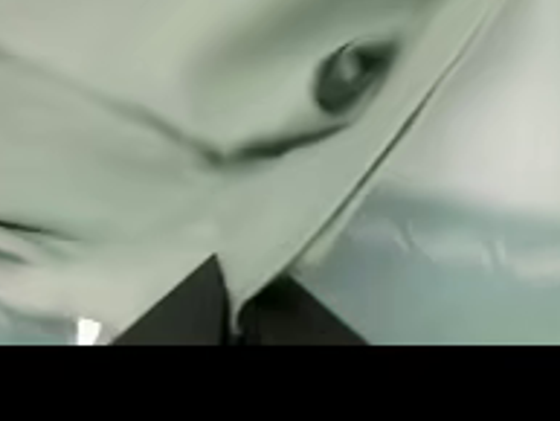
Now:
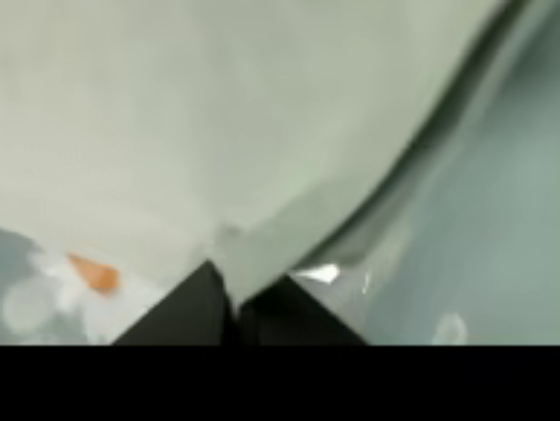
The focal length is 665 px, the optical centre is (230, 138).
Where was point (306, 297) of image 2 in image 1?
on the gripper
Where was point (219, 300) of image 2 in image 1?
on the gripper
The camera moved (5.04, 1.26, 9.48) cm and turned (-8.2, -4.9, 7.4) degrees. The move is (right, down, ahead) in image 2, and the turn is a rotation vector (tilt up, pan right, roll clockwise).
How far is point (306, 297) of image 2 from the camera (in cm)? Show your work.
Same point in image 1: it moves with the camera, so can't triangulate
Estimated depth ≈ 15.7 cm
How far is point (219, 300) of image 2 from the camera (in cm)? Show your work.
Same point in image 1: it moves with the camera, so can't triangulate
Estimated depth ≈ 15.3 cm
